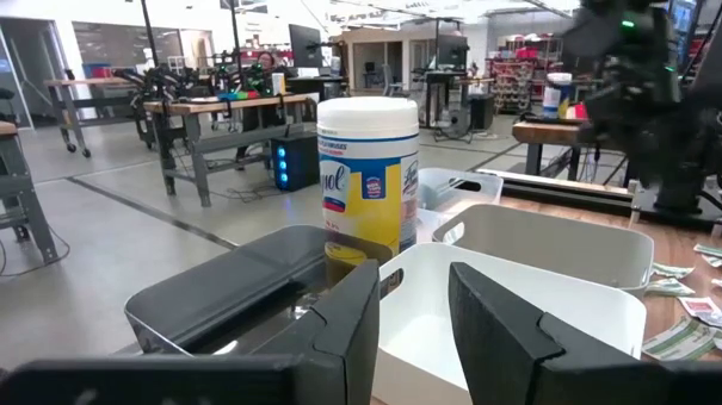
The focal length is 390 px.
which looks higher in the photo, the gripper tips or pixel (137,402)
The gripper tips
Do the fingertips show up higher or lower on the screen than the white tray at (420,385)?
Higher
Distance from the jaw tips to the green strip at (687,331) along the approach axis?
21.6 cm
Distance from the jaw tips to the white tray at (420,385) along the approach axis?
11.2 cm
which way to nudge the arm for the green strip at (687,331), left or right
Right
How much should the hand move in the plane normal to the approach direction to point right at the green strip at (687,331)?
28.4 cm to the right and 17.5 cm down
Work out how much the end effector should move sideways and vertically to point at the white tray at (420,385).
1.4 cm to the right and 14.2 cm down
